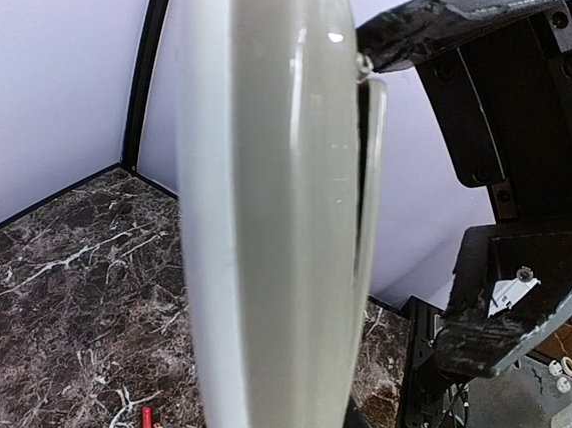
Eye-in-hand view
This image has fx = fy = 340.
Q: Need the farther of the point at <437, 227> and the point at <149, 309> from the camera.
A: The point at <437, 227>
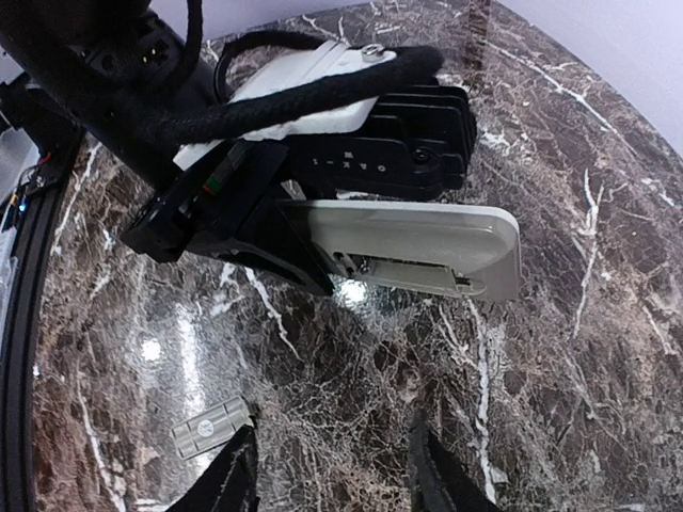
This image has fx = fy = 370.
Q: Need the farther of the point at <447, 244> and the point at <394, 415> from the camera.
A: The point at <394, 415>
